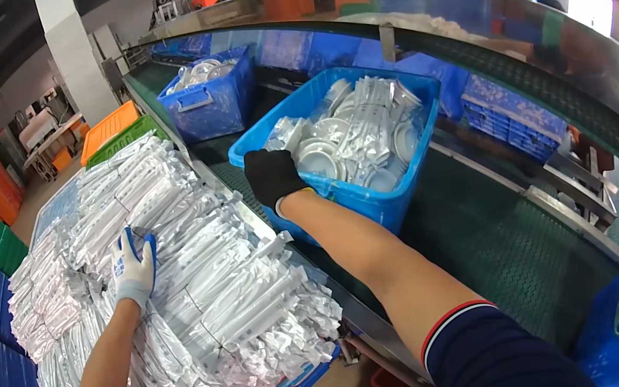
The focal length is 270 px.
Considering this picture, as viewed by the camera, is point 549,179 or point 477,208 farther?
point 549,179

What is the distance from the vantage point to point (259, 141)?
61.4 centimetres

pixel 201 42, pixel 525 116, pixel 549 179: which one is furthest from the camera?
pixel 201 42

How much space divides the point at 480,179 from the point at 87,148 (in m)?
1.754

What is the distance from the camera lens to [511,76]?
338 millimetres

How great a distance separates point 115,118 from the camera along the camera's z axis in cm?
120.0

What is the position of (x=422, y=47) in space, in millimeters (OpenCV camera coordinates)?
(220, -290, 431)

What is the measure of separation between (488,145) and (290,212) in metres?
0.841

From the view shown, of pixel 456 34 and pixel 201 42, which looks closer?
pixel 456 34

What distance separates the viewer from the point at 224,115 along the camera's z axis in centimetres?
110.6

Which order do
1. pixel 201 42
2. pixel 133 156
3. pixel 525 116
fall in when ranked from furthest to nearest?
pixel 201 42
pixel 133 156
pixel 525 116

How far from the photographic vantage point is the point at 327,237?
349mm

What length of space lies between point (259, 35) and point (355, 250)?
5.141 feet

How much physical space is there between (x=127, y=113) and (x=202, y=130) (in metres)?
0.521

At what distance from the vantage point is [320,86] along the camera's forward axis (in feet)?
2.638

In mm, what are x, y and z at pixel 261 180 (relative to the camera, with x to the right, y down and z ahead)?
(-81, -22, 445)

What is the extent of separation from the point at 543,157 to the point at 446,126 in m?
0.417

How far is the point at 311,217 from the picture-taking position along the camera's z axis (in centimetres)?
37.5

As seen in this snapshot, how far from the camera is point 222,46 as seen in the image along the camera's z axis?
1.734 metres

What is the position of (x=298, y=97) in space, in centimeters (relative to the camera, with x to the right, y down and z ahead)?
(-3.1, -27.1, 71.9)

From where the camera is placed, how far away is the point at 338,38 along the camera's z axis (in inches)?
40.83

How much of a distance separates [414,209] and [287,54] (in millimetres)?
1026
